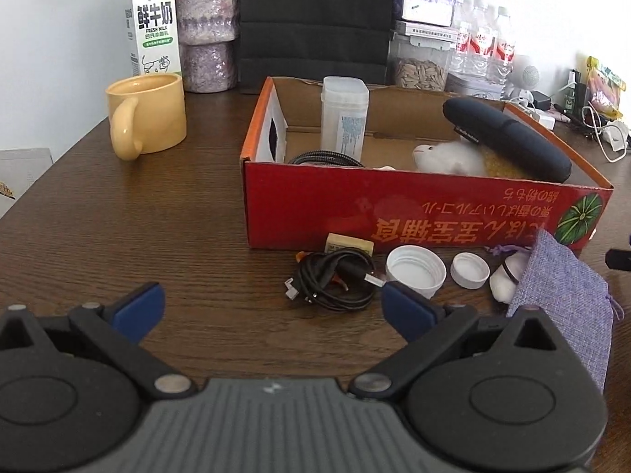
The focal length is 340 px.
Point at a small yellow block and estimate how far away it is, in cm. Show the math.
Position in the image: (348, 245)
Opposite edges: (325, 242), (373, 246)
Size in pixels = sqrt((373 - 325)**2 + (246 - 242)**2) = 48 px
Actual size ~ 3.2 cm
Distance = focal length * actual size / size in pixels = 340 * 3.2 / 48 = 22.7 cm
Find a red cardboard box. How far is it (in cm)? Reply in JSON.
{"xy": [414, 215], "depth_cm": 21.7}
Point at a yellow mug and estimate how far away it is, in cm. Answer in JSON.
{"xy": [146, 117], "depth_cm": 35.6}
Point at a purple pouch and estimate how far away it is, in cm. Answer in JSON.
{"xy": [560, 293], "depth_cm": 16.9}
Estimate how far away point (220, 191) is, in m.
0.314
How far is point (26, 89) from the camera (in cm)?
68.9
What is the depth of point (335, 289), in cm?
20.6
